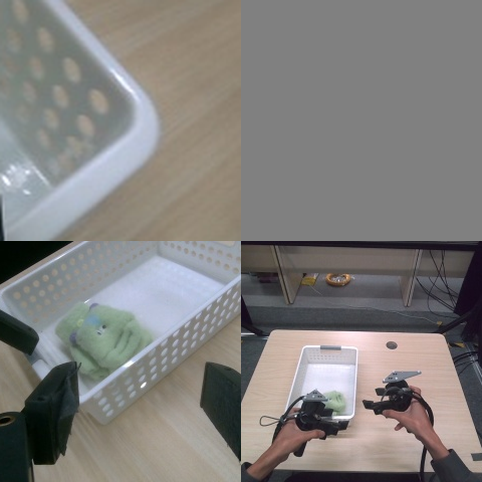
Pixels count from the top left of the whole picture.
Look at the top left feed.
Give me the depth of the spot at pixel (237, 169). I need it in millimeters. about 250 millimeters
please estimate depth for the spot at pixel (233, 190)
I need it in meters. about 0.241 meters
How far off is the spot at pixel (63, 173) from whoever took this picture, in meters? about 0.195 meters
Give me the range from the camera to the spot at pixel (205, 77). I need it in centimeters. about 27.9 centimeters
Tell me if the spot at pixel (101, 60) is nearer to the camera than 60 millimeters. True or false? false
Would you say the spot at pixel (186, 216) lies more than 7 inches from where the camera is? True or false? true
